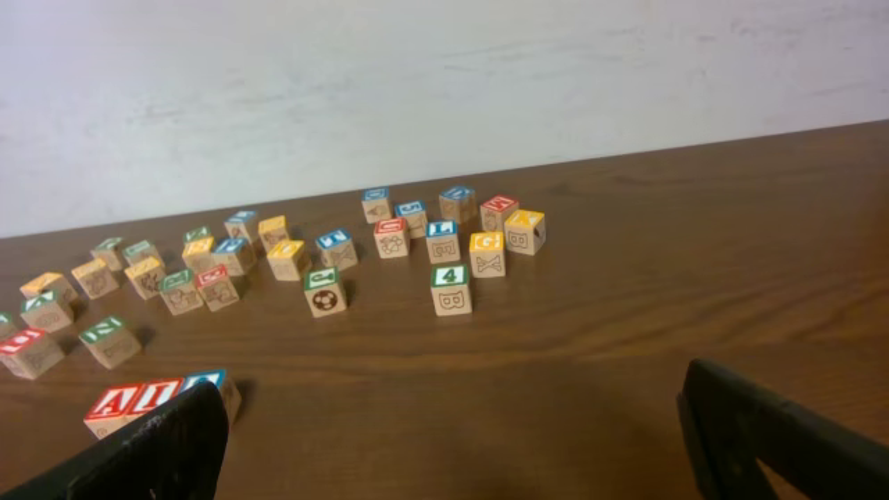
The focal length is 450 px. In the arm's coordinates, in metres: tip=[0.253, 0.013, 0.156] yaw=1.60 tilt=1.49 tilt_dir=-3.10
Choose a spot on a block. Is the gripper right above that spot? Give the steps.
Block: pixel (115, 404)
Spot straight below the gripper: below the picture
Gap right in the picture ≈ -0.244 m
Gap up in the picture ≈ 0.145 m
Picture right, in the arm's axes = (cos(yaw), sin(yaw)) = (cos(1.60), sin(1.60)) = (-0.029, 1.000)
Picture up, in the arm's axes = (-sin(yaw), cos(yaw)) = (-1.000, -0.029)
Move = gap right × picture right + gap up × picture up = -0.244 × (-0.029, 1.000) + 0.145 × (-1.000, -0.029) = (-0.138, -0.248) m
Goal = tip + move = (0.253, 0.013) + (-0.138, -0.248) = (0.115, -0.235) m
Distance to move = √((-0.138)² + (-0.248)²) = 0.284 m
Lined up (within 0.02 m)? 0.284 ≥ 0.02, so no
